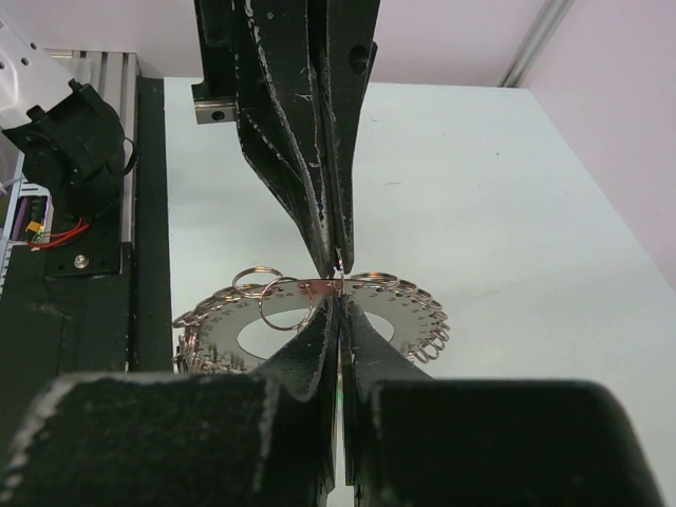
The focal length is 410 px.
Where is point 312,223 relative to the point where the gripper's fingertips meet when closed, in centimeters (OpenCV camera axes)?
(-1.1, -3.0, 2.0)

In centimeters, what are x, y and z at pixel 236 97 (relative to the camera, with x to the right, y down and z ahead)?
(-4.7, -7.0, 18.2)

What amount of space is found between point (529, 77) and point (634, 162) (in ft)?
0.98

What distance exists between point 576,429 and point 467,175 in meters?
0.67

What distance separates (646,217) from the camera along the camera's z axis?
65.0cm

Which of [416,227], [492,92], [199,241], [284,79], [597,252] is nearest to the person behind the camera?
[284,79]

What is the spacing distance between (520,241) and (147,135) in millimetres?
557

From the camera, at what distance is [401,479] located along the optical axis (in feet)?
0.10

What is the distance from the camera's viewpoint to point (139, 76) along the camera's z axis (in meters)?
0.65

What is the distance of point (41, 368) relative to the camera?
1.241 ft

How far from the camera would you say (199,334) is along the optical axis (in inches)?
7.94

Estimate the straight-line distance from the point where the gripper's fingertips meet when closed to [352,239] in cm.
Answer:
3.6

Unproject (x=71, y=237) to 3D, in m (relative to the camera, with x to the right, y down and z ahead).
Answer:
(-0.299, -0.021, 0.451)

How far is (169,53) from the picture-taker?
0.67 meters

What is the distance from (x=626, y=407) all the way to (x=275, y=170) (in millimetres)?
530

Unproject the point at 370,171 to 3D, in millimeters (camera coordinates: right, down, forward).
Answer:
(41, -128, 625)

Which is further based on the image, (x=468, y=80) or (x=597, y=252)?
(x=468, y=80)

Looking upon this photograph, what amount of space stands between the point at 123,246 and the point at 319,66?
1.304 feet

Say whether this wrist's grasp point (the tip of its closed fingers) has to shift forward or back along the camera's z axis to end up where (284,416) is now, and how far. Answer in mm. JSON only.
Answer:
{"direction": "back", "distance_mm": 108}

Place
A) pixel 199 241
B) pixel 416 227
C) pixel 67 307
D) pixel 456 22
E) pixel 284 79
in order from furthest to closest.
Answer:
1. pixel 456 22
2. pixel 416 227
3. pixel 199 241
4. pixel 67 307
5. pixel 284 79

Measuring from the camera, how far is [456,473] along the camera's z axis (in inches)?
1.18

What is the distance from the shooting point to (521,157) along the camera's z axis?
2.359 ft

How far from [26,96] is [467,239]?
1.707 ft

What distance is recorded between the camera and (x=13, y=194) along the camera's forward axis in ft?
1.55

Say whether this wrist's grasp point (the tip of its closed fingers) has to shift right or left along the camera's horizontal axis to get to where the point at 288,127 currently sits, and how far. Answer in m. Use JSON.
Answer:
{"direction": "left", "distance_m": 0.019}

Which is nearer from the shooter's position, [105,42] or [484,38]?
[105,42]

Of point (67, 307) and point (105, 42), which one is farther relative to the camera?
point (105, 42)
